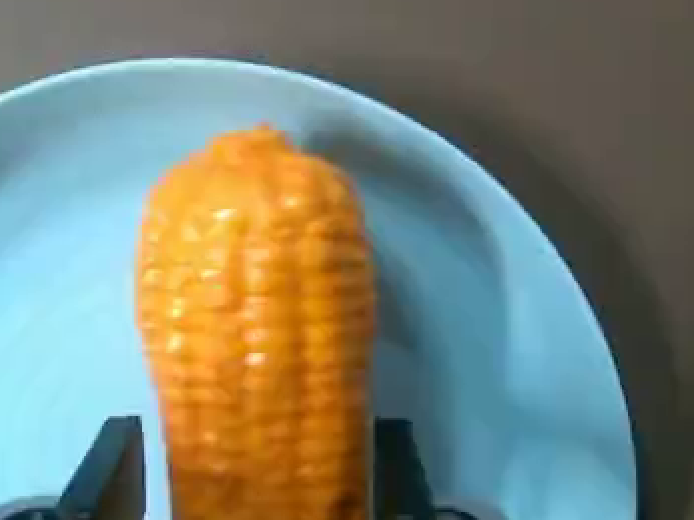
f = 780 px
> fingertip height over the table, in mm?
approx. 15 millimetres
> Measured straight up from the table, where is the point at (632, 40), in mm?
approx. 0 millimetres
